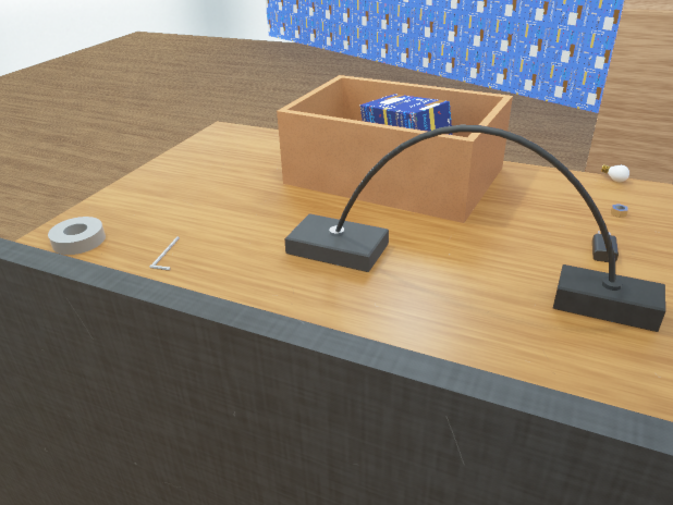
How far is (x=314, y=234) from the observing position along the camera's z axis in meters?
0.743

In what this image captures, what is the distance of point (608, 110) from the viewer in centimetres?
179.2

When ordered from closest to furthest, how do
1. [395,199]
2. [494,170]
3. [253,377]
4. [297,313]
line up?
[253,377] < [297,313] < [395,199] < [494,170]

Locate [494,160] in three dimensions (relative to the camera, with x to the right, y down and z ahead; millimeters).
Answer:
(242, -141, 889)

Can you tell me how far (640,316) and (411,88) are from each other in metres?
0.520

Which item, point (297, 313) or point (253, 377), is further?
point (297, 313)

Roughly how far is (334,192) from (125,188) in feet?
1.127

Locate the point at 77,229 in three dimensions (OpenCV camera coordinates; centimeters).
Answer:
(-36.5, -3.3, 80.5)

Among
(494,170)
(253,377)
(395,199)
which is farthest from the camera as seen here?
(494,170)

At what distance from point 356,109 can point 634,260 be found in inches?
20.41

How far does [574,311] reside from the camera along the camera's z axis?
63.3 cm

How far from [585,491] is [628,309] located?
38.1cm

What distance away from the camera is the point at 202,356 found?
1.156 ft

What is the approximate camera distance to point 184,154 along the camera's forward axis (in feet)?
3.436

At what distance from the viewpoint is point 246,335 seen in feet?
1.062

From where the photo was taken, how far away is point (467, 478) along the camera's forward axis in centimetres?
30.7

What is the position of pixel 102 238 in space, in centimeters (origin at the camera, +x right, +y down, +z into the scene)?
(-32.5, -1.9, 79.3)

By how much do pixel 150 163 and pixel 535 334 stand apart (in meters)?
0.717

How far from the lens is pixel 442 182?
793 mm

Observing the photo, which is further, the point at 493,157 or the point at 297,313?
the point at 493,157

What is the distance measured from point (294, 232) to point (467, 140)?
0.252m

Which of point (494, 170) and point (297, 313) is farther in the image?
point (494, 170)

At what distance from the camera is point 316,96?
93.9 centimetres
